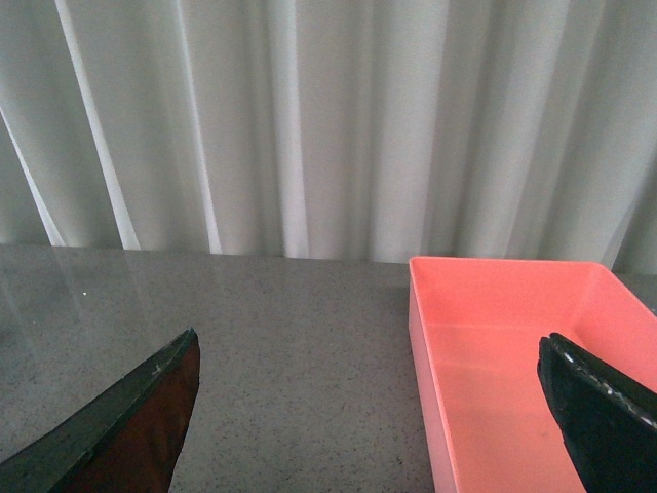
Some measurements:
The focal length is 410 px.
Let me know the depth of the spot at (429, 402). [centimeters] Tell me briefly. The depth of the spot at (429, 402) is 37.7 cm.
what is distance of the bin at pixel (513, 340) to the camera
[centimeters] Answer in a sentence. Measured from the camera, the bin at pixel (513, 340) is 53.2 cm away.
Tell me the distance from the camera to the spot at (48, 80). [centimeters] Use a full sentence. The distance from the camera to the spot at (48, 80) comes out to 63.9 cm.
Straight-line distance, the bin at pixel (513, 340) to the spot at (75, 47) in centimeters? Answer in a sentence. A string stretched from the bin at pixel (513, 340) to the spot at (75, 47) would measure 71.9 cm.
